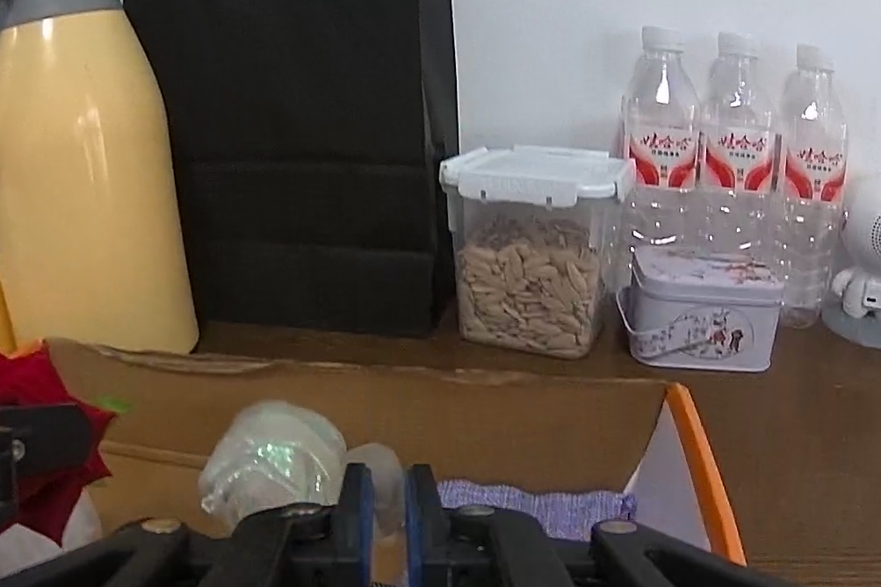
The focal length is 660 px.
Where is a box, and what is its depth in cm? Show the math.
Pixel: (534, 216)
Endpoints: (452, 231), (606, 259)
Apparent size = √((606 − 452)² + (259 − 231)²) = 157 px
Physical size ≈ 10.3 cm
Depth = focal length × physical size / apparent size = 660 × 10.3 / 157 = 43.3 cm
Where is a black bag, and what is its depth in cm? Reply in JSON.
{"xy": [295, 25], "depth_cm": 41.6}
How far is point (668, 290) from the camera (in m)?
0.394
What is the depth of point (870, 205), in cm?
39.8
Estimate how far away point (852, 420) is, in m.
0.335
